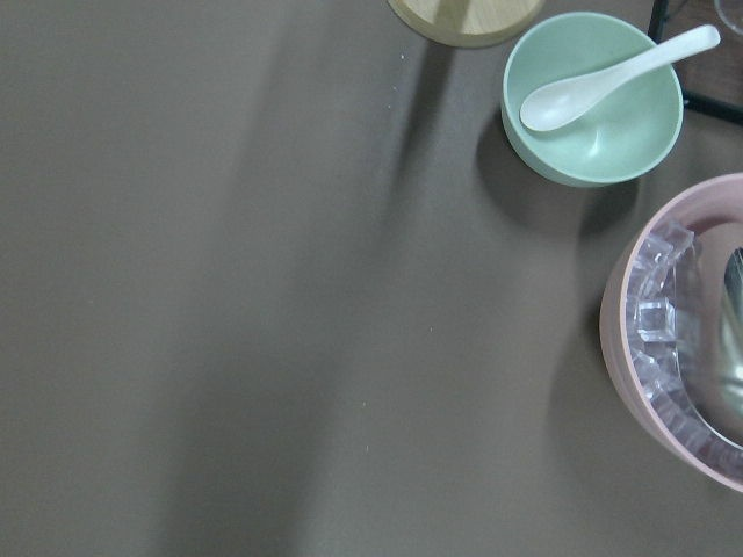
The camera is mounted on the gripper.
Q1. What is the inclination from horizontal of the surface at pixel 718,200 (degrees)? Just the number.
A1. 49

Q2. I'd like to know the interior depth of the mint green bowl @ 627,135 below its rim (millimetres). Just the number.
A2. 57

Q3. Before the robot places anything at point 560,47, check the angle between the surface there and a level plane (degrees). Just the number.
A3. 57

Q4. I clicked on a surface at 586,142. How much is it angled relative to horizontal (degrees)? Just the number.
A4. 12

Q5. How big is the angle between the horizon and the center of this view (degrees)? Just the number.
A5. 78

